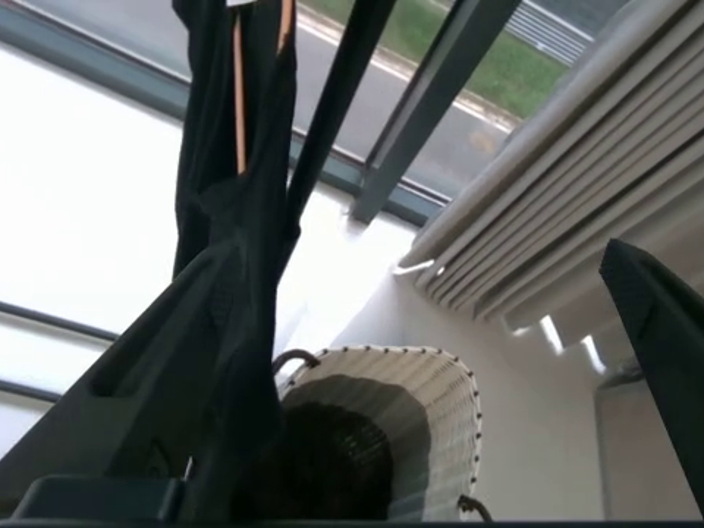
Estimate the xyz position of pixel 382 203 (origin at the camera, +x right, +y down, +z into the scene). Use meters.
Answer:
(0.084, -0.163, 1.266)

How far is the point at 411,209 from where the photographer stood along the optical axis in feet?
4.303

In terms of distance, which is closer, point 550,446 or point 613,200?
point 613,200

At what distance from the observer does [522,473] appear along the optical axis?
1.193 meters

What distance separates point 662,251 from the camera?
1.067m

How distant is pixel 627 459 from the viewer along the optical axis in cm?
122.1

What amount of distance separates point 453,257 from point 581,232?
12.35 inches

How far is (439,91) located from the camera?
98.1 centimetres

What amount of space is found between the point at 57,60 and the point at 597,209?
1321 mm

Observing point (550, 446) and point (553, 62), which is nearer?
point (553, 62)

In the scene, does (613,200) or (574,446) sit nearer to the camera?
(613,200)

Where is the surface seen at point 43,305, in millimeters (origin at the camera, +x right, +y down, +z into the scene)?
(-621, 84, 997)

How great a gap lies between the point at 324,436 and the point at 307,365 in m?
0.341

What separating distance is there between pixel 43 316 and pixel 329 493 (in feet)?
2.276

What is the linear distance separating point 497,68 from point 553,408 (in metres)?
0.922

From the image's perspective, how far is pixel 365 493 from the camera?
40.32 inches

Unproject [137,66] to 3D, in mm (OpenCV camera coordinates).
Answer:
(-533, -494, 1219)

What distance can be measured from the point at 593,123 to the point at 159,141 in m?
1.013

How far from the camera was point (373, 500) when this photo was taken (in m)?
1.006

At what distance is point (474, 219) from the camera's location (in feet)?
3.665

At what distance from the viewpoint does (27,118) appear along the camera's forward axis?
114.8 cm
